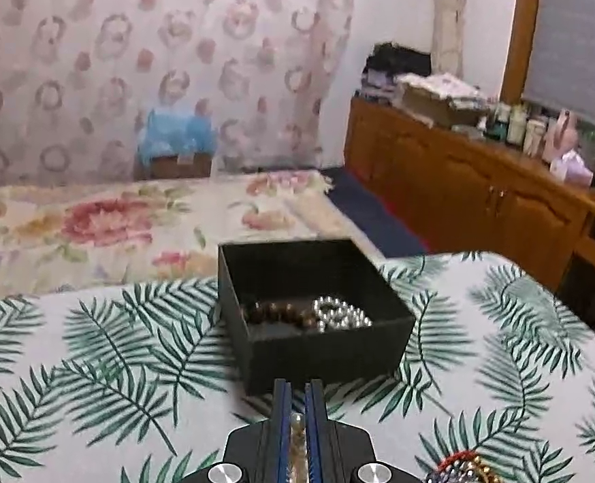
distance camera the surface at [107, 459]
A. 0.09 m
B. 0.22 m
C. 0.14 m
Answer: B.
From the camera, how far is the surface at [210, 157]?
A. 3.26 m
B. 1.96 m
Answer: B.
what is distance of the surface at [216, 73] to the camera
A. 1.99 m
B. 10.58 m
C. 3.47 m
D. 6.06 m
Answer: A.
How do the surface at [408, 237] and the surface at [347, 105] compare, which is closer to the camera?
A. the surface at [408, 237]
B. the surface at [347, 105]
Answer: A.
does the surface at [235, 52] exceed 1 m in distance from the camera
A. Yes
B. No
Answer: A.
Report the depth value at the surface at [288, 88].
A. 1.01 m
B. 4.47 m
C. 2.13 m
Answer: C.
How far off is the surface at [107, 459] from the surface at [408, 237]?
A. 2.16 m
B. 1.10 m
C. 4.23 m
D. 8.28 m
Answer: B.
